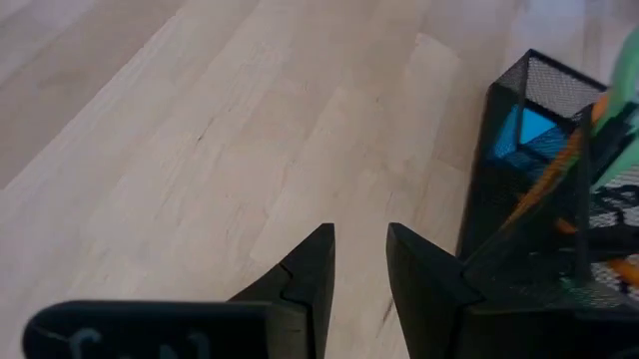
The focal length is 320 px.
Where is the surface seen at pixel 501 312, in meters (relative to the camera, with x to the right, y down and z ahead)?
(0.026, 0.019, 0.046)

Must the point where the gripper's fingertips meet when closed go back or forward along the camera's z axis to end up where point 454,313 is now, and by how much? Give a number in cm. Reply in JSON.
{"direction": "back", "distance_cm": 5.2}

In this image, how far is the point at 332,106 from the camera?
0.26m

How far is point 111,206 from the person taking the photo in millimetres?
190

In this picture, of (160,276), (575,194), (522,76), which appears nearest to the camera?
(575,194)

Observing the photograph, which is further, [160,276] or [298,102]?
[298,102]

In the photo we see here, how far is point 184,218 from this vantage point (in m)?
0.20

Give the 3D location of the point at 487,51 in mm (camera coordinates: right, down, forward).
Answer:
(173, -138, 335)

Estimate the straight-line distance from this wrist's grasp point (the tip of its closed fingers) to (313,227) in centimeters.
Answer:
11.0

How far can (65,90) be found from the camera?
0.680 ft

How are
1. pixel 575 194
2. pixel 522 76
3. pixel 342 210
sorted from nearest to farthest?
pixel 575 194, pixel 342 210, pixel 522 76

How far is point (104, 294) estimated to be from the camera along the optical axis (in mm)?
173

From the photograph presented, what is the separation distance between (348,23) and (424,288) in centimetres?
28.4

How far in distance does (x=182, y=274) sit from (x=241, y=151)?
8.8cm

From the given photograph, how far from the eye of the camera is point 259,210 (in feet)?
0.69

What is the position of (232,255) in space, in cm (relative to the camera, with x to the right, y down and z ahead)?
(-5.5, 4.5, 19.7)

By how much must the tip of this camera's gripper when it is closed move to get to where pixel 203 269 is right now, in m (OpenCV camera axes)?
(-0.080, 0.032, 0.081)

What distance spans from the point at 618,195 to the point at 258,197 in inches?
10.46

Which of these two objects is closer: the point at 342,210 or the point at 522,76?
the point at 342,210

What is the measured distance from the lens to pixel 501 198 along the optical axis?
0.24m

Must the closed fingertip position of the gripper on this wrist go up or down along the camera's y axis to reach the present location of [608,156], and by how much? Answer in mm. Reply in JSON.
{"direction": "up", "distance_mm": 33}

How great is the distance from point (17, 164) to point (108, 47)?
0.10 meters

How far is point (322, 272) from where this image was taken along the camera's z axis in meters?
0.07

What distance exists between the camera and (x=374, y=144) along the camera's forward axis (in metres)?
0.26

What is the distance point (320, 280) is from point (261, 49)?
9.26 inches

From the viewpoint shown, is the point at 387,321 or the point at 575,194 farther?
the point at 387,321

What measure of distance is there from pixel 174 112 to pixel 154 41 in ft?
0.21
